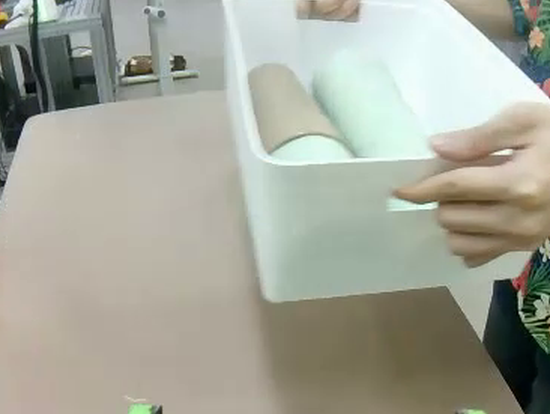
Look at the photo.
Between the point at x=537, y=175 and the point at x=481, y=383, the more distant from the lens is the point at x=481, y=383.
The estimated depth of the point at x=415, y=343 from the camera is 582 millimeters.
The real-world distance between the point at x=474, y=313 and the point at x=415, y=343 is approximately 1359 millimeters.
